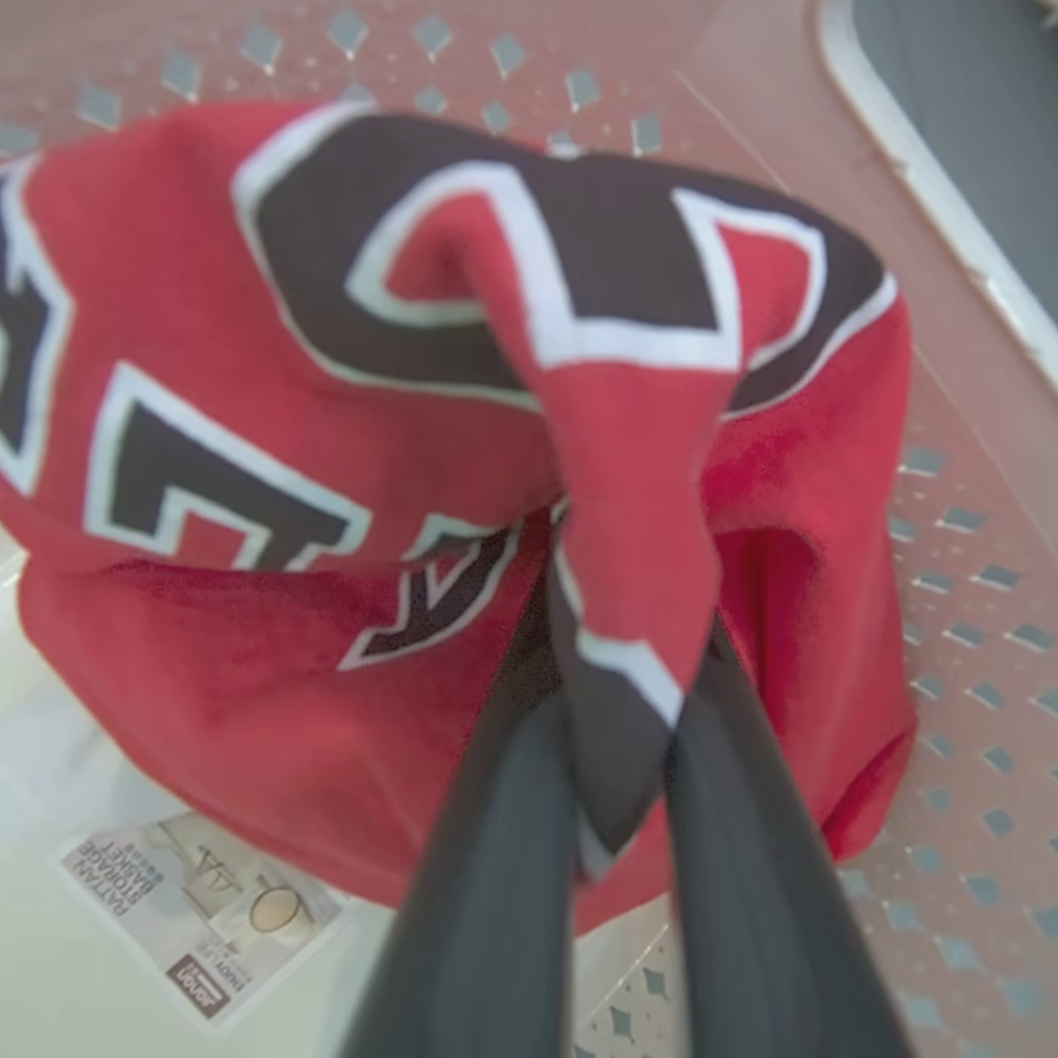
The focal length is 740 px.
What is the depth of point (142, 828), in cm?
18.9
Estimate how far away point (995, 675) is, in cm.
13.6
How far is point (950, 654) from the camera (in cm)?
14.4
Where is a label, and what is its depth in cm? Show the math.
Pixel: (220, 917)
Edges: (148, 826), (284, 975)
Size in pixels = sqrt((284 - 148)^2 + (975 - 826)^2) = 202 px
Real size: about 5.4 cm
Depth = focal length * real size / size in pixels = 740 * 5.4 / 202 = 19.8 cm
